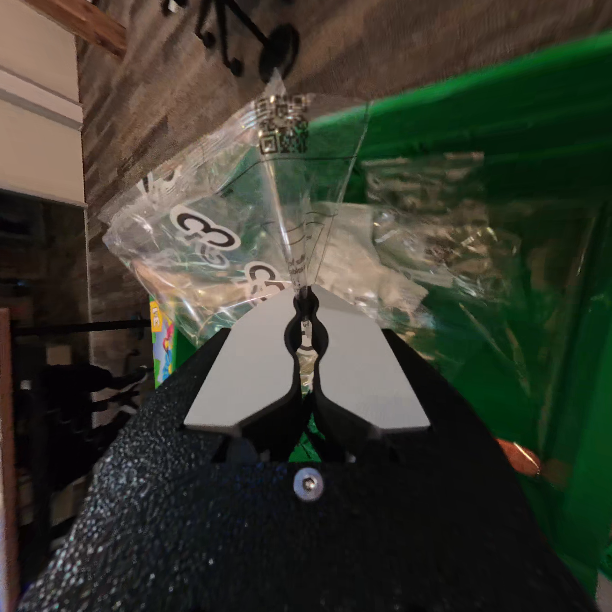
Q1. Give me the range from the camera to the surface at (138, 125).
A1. about 2.173 meters

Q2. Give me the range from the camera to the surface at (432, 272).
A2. about 0.164 meters

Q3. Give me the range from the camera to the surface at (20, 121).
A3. about 2.672 meters

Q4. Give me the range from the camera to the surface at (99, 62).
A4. about 2.642 meters

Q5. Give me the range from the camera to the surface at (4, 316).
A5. about 0.985 meters

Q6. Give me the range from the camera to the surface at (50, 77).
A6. about 2.878 meters

